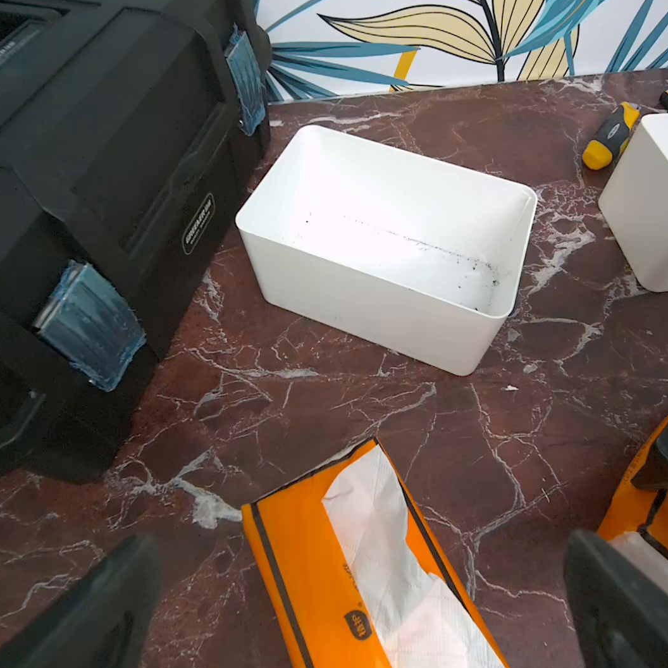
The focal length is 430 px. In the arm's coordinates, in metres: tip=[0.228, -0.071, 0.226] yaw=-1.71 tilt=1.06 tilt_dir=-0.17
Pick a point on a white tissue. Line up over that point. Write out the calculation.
White tissue: at (438, 650)
Spot straight below the gripper: (344, 587)
Error right in the image ~ 0.046 m
Error up in the image ~ -0.024 m
Image right, in the arm's axes = (cos(yaw), sin(yaw)) = (cos(-1.71), sin(-1.71)) = (-0.139, -0.990)
Image up, in the arm's axes = (-sin(yaw), cos(yaw)) = (0.990, -0.139)
Move = error right * image right + error up * image up = 0.046 * (-0.139, -0.990) + (-0.024) * (0.990, -0.139) = (-0.030, -0.042) m
Goal = tip + move = (0.228, -0.071) + (-0.030, -0.042) = (0.198, -0.113) m
Length of the move = sqrt((-0.030)**2 + (-0.042)**2) = 0.052 m
Lined up before moving (within 0.02 m)? 0.052 >= 0.02, so no
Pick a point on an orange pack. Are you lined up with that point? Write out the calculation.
Orange pack: at (337, 653)
Spot straight below the gripper: (344, 587)
Error right in the image ~ -0.003 m
Error up in the image ~ -0.025 m
Image right, in the arm's axes = (cos(yaw), sin(yaw)) = (cos(-1.71), sin(-1.71)) = (-0.139, -0.990)
Image up, in the arm's axes = (-sin(yaw), cos(yaw)) = (0.990, -0.139)
Move = error right * image right + error up * image up = -0.003 * (-0.139, -0.990) + (-0.025) * (0.990, -0.139) = (-0.024, 0.006) m
Goal = tip + move = (0.228, -0.071) + (-0.024, 0.006) = (0.204, -0.065) m
Length of the move = sqrt((-0.024)**2 + 0.006**2) = 0.025 m
Lined up (within 0.02 m)? 0.025 >= 0.02, so no
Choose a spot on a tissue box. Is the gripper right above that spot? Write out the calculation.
Tissue box: at (379, 621)
Spot straight below the gripper: (344, 587)
Error right in the image ~ 0.017 m
Error up in the image ~ -0.014 m
Image right, in the arm's axes = (cos(yaw), sin(yaw)) = (cos(-1.71), sin(-1.71)) = (-0.139, -0.990)
Image up, in the arm's axes = (-sin(yaw), cos(yaw)) = (0.990, -0.139)
Move = error right * image right + error up * image up = 0.017 * (-0.139, -0.990) + (-0.014) * (0.990, -0.139) = (-0.016, -0.015) m
Goal = tip + move = (0.228, -0.071) + (-0.016, -0.015) = (0.212, -0.086) m
Length of the move = sqrt((-0.016)**2 + (-0.015)**2) = 0.022 m
Lined up (within 0.02 m)? 0.022 >= 0.02, so no
